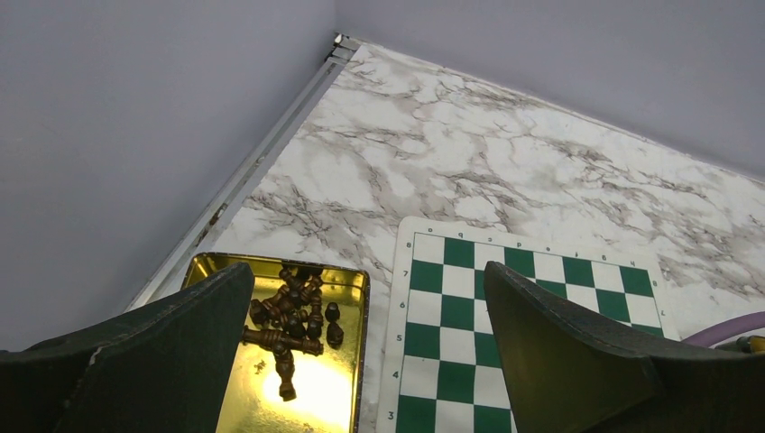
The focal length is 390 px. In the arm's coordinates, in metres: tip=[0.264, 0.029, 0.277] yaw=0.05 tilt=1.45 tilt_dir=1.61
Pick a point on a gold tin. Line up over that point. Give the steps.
Gold tin: at (322, 410)
Where the gripper would land: (343, 393)
Error right in the picture ≈ -0.019 m
Error up in the picture ≈ -0.015 m
Picture right, in the arm's axes = (cos(yaw), sin(yaw)) = (cos(0.05), sin(0.05)) = (0.999, 0.050)
Picture up, in the arm's axes = (-sin(yaw), cos(yaw)) = (-0.050, 0.999)
Move = error right · picture right + error up · picture up = -0.019 · (0.999, 0.050) + (-0.015) · (-0.050, 0.999) = (-0.018, -0.016) m
New position = tip + move = (0.264, 0.029) + (-0.018, -0.016) = (0.246, 0.013) m
Distance to move = √((-0.018)² + (-0.016)²) = 0.024 m
Already lined up (within 0.02 m)? 0.024 ≥ 0.02, so no
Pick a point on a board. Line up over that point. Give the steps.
Board: at (442, 387)
Where the gripper would land: (343, 393)
Error right in the picture ≈ 0.096 m
Error up in the picture ≈ 0.007 m
Picture right, in the arm's axes = (cos(yaw), sin(yaw)) = (cos(0.05), sin(0.05)) = (0.999, 0.050)
Picture up, in the arm's axes = (-sin(yaw), cos(yaw)) = (-0.050, 0.999)
Move = error right · picture right + error up · picture up = 0.096 · (0.999, 0.050) + 0.007 · (-0.050, 0.999) = (0.096, 0.012) m
New position = tip + move = (0.264, 0.029) + (0.096, 0.012) = (0.360, 0.041) m
Distance to move = √(0.096² + 0.012²) = 0.097 m
Already lined up (within 0.02 m)? 0.097 ≥ 0.02, so no
